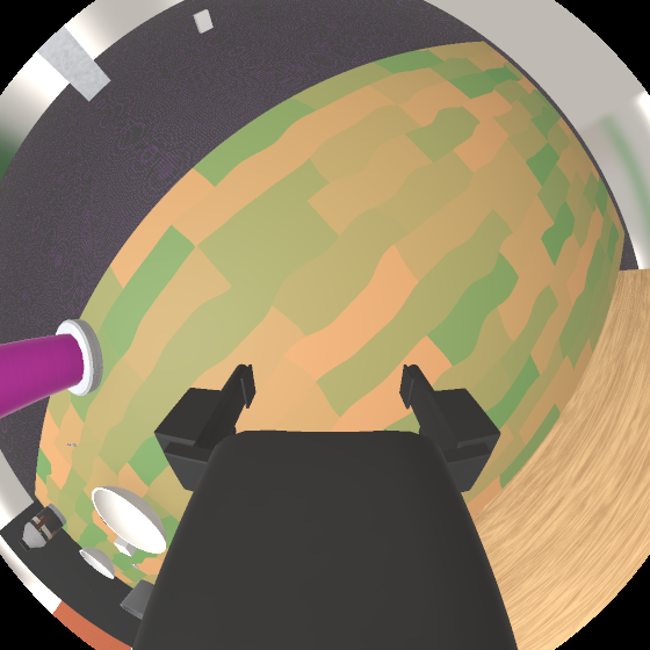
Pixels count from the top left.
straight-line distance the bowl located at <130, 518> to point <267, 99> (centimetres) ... 183.8
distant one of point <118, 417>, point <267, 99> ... point <267, 99>
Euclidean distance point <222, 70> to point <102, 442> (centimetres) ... 214.3
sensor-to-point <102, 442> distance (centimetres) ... 20.2
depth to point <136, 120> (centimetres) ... 94.5
